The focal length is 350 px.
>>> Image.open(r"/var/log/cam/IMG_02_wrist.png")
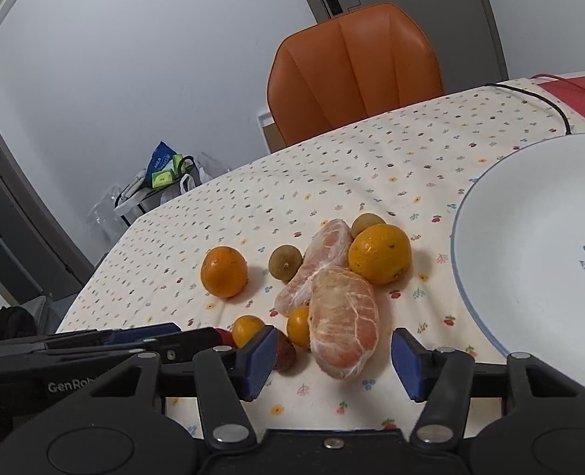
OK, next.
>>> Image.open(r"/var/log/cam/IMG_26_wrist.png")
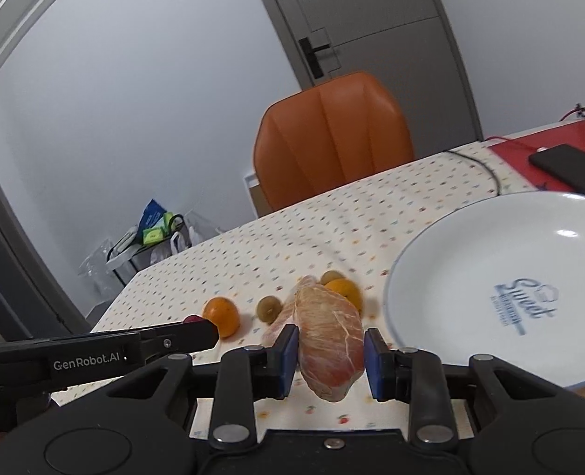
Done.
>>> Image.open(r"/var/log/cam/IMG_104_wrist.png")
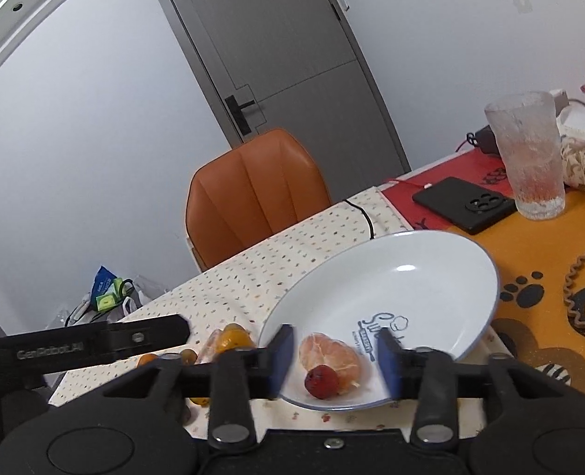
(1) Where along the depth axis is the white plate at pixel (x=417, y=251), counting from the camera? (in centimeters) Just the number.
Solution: 31.7
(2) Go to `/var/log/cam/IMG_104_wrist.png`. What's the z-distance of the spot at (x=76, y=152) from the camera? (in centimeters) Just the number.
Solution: 183.4
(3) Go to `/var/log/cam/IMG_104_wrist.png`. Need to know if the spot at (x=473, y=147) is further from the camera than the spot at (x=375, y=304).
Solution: Yes
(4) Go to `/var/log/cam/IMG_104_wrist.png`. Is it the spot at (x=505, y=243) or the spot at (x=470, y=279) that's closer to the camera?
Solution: spot at (x=470, y=279)
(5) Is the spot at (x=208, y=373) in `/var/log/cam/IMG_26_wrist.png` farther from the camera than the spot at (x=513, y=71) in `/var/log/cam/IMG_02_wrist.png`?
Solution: No
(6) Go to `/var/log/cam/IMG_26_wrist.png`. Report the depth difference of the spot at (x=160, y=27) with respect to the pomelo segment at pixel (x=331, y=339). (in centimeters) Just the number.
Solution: 152.5
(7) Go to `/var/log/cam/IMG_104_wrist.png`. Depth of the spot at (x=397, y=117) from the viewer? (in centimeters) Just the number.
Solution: 177.2
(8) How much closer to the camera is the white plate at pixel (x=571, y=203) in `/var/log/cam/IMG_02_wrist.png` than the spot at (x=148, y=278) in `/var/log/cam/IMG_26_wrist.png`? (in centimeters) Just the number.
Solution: 46.9
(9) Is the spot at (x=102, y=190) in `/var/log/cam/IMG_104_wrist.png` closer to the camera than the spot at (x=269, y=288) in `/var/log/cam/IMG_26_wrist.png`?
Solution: No
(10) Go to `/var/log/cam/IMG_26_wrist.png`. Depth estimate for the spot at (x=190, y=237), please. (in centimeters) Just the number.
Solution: 181.0
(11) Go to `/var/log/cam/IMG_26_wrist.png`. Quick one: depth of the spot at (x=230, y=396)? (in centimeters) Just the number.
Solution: 7.0
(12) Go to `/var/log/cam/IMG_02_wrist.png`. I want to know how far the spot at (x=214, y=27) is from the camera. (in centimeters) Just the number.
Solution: 159.8
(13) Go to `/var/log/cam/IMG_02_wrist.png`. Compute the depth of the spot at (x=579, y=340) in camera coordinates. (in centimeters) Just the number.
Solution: 11.8
